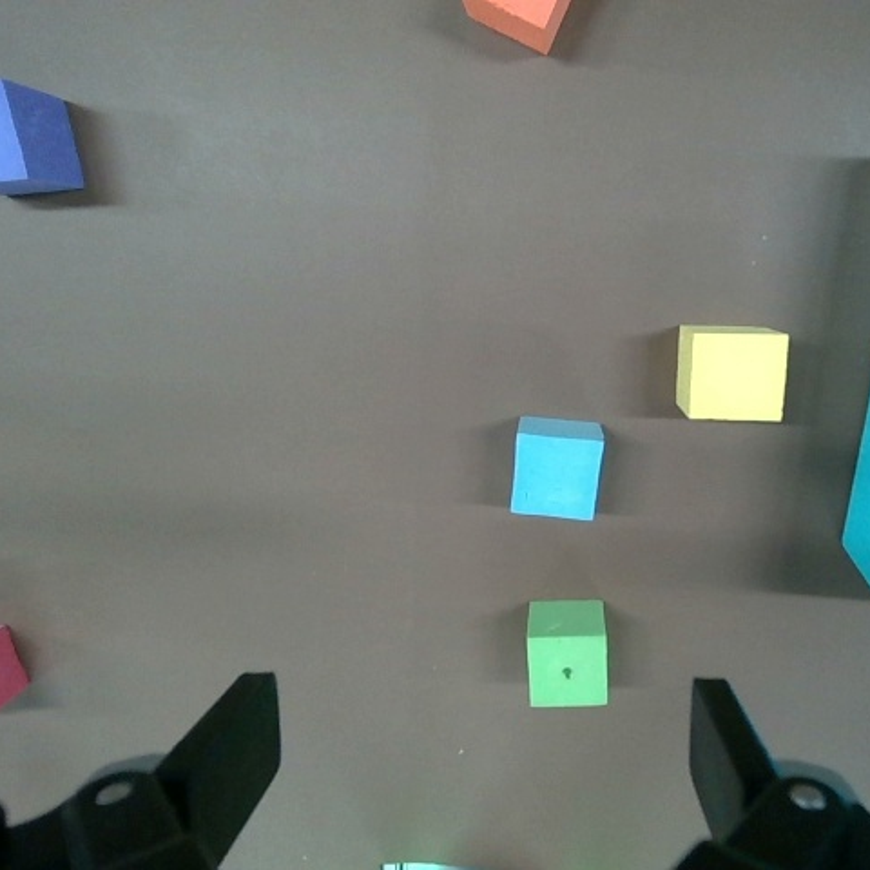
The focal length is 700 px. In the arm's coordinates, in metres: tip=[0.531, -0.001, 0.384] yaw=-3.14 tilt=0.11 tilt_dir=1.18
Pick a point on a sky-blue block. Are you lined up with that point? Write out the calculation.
Sky-blue block: pixel (559, 452)
Going straight down, the gripper lands at: (539, 408)
Error right in the picture ≈ 0.015 m
Error up in the picture ≈ -0.021 m
Picture right, in the arm's axes = (cos(yaw), sin(yaw)) = (cos(-3.14), sin(-3.14)) = (-1.000, -0.002)
Picture up, in the arm's axes = (-sin(yaw), cos(yaw)) = (0.002, -1.000)
Move = error right × picture right + error up × picture up = 0.015 × (-1.000, -0.002) + (-0.021) × (0.002, -1.000) = (-0.015, 0.021) m
New position = tip + move = (0.531, -0.001) + (-0.015, 0.021) = (0.516, 0.020) m
Length of the move = √((-0.015)² + 0.021²) = 0.026 m
Lined up (within 0.02 m)? 0.026 ≥ 0.02, so no
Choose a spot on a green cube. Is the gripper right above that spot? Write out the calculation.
Green cube: pixel (566, 629)
Going straight down, the gripper lands at: (539, 408)
Error right in the picture ≈ 0.020 m
Error up in the picture ≈ -0.164 m
Picture right, in the arm's axes = (cos(yaw), sin(yaw)) = (cos(-3.14), sin(-3.14)) = (-1.000, -0.002)
Picture up, in the arm's axes = (-sin(yaw), cos(yaw)) = (0.002, -1.000)
Move = error right × picture right + error up × picture up = 0.020 × (-1.000, -0.002) + (-0.164) × (0.002, -1.000) = (-0.020, 0.164) m
New position = tip + move = (0.531, -0.001) + (-0.020, 0.164) = (0.511, 0.163) m
Length of the move = √((-0.020)² + 0.164²) = 0.165 m
Lined up (within 0.02 m)? 0.165 ≥ 0.02, so no
